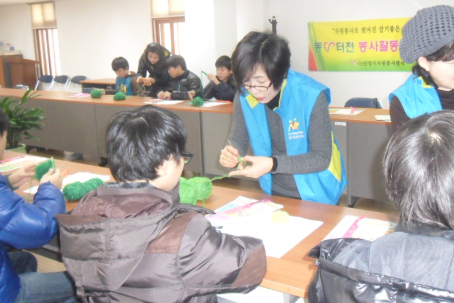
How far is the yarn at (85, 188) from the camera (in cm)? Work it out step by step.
Edge pixels: (63, 195), (103, 182)
True size ≈ 18.0 cm
Apparent size = sqrt((103 - 63)^2 + (195 - 182)^2) = 42 px
Focal length ≈ 460 px
Depth = focal length * true size / apparent size = 460 * 18.0 / 42 = 197.1 cm
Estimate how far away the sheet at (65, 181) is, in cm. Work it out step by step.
Edge pixels: (22, 191), (111, 176)
True size ≈ 41.8 cm
Apparent size = sqrt((111 - 22)^2 + (191 - 176)^2) = 90 px
Depth = focal length * true size / apparent size = 460 * 41.8 / 90 = 213.6 cm
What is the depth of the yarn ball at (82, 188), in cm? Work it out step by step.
Edge pixels: (63, 195), (103, 183)
True size ≈ 17.9 cm
Apparent size = sqrt((103 - 63)^2 + (195 - 183)^2) = 42 px
Depth = focal length * true size / apparent size = 460 * 17.9 / 42 = 196.0 cm
